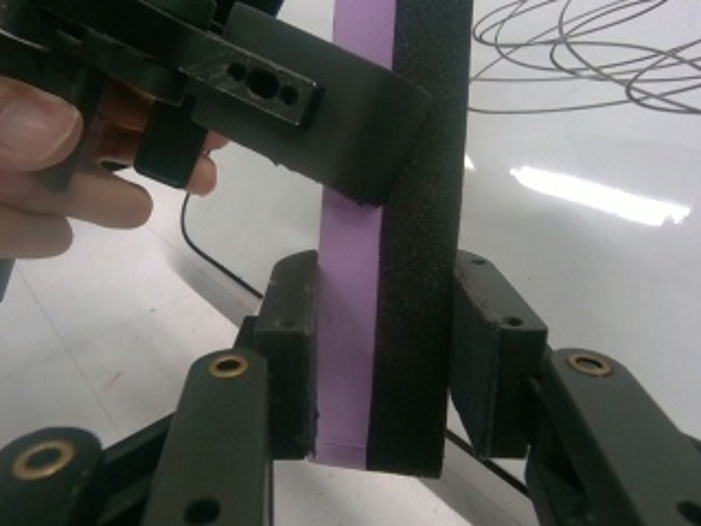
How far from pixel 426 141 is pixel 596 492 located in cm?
6.3

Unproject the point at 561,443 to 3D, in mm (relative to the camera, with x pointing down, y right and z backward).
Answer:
(26, 30, -68)

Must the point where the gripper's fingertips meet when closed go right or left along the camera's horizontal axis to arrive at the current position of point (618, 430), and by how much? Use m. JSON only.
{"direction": "right", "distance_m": 0.027}

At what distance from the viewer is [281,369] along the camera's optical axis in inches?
2.89

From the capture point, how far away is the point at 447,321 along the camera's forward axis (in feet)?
0.310

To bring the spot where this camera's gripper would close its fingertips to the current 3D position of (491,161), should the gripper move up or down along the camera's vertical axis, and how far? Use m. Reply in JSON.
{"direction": "up", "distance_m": 0.047}

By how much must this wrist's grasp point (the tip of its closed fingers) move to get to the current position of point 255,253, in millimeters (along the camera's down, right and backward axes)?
(-12, -58, -149)

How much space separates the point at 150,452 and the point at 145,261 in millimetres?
292

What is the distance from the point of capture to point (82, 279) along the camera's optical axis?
0.313 meters

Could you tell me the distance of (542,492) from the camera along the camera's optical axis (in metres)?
0.071

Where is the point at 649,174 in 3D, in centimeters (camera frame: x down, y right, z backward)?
(-2.9, 9.9, -15.9)

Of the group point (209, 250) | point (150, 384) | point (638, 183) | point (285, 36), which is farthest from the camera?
point (209, 250)

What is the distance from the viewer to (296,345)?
7.2 cm

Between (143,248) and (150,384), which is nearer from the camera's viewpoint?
(150,384)

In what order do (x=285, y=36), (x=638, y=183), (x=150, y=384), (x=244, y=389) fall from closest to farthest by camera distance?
1. (x=244, y=389)
2. (x=285, y=36)
3. (x=638, y=183)
4. (x=150, y=384)

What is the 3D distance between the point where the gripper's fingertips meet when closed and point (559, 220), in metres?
0.094

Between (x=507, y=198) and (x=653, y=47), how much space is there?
0.070 metres

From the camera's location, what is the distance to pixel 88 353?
0.252 metres

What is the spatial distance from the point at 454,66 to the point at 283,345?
0.062 meters

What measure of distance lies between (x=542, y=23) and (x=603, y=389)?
179 millimetres

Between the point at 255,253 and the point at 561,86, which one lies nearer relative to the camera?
the point at 561,86

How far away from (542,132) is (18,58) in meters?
0.171

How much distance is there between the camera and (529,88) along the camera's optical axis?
19.2 centimetres

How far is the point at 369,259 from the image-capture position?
0.094m

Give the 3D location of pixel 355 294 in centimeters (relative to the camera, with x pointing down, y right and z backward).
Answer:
(0.6, 0.1, -9.4)

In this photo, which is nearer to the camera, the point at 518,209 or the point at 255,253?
the point at 518,209

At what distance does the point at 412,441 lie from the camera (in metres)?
0.095
